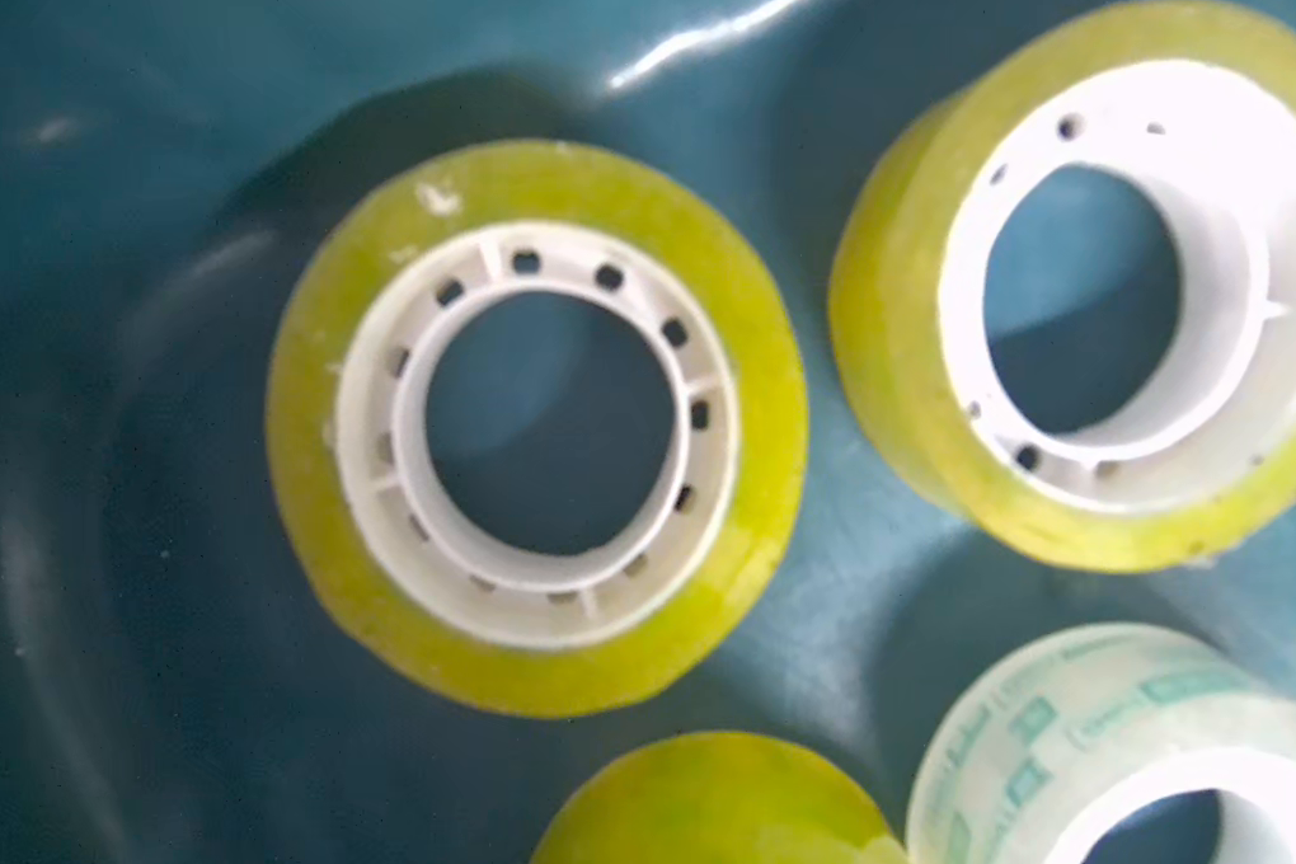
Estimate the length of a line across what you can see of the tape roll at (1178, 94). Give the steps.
Real size ≈ 4.9 cm
Edges: (985, 78), (1277, 514)
Apparent size = √((1277 - 985)² + (514 - 78)²) = 525 px
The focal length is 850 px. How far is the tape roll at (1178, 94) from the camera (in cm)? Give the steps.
Depth = focal length × real size / apparent size = 850 × 4.9 / 525 = 7.9 cm
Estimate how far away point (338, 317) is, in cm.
8.4
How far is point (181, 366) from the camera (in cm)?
9.4
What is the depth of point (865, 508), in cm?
9.3
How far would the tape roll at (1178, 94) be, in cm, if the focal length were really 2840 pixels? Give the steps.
Depth = focal length × real size / apparent size = 2840 × 4.9 / 525 = 26.5 cm
